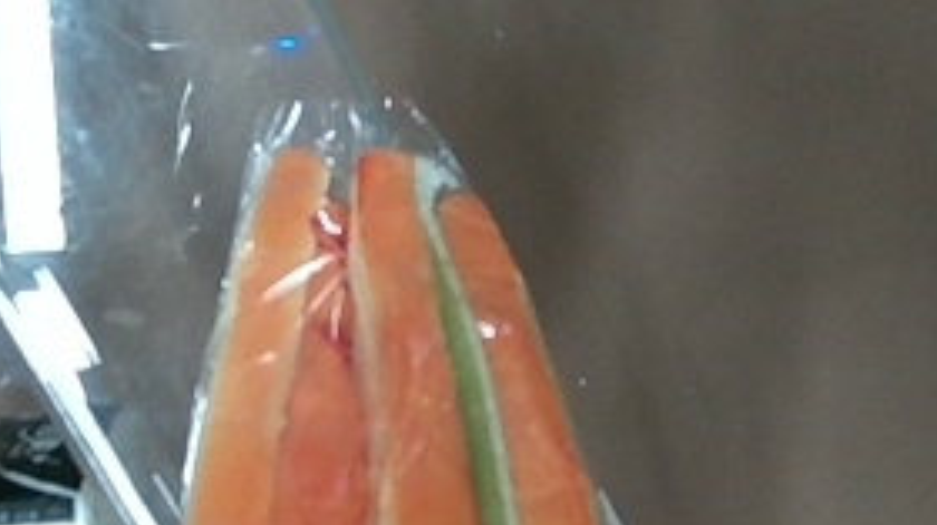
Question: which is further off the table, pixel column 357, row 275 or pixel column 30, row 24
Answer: pixel column 357, row 275

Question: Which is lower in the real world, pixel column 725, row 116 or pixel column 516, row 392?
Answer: pixel column 725, row 116

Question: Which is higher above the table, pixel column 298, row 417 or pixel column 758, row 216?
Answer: pixel column 298, row 417

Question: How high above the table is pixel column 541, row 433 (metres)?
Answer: 0.217

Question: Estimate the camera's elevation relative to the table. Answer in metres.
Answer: 0.379

